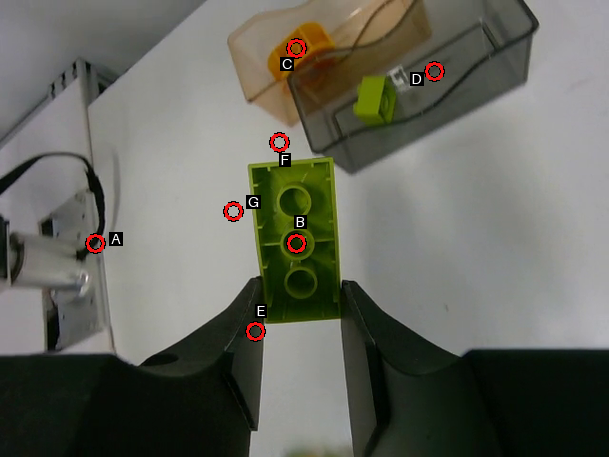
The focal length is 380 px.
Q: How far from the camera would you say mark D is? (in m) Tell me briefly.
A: 0.310 meters, roughly.
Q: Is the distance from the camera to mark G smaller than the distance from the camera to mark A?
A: Yes.
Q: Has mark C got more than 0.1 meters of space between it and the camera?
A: Yes.
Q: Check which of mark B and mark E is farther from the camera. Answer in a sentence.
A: Mark B is further away.
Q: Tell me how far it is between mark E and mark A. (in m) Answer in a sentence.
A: My estimate is 0.441 meters.
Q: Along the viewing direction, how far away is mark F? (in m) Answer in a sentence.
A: It's roughly 0.377 meters from the lens.
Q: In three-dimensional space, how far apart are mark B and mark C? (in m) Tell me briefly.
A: Straight line: 0.250 meters.
